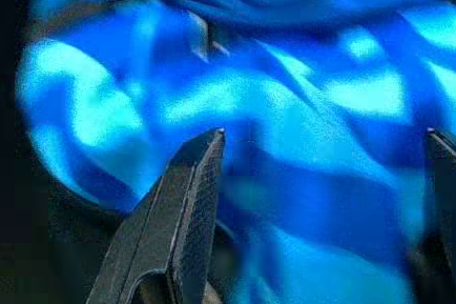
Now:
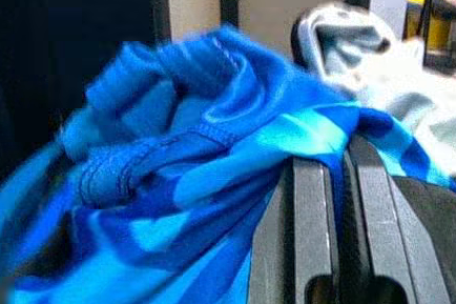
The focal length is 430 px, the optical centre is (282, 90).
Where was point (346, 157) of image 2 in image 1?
on the gripper
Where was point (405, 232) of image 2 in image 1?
on the gripper
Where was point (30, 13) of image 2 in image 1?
out of view
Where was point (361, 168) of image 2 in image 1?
on the gripper
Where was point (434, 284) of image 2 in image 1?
on the gripper
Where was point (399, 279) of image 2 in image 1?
on the gripper
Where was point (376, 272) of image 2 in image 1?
on the gripper
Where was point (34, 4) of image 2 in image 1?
out of view
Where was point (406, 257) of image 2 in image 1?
on the gripper
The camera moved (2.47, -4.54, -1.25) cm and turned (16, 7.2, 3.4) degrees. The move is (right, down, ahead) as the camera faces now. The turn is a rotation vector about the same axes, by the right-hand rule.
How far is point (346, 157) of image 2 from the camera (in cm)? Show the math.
In image 1: it moves with the camera, so can't triangulate
Estimated depth ~ 9.0 cm
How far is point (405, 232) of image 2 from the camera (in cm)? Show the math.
In image 1: it moves with the camera, so can't triangulate
Estimated depth ~ 7.4 cm
